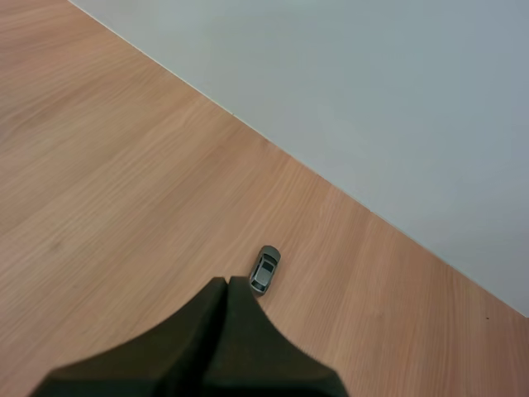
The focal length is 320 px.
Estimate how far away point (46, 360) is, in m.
0.276
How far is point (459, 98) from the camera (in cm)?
37.2
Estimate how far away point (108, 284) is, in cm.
32.6
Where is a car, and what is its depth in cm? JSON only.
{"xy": [267, 262], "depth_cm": 38.5}
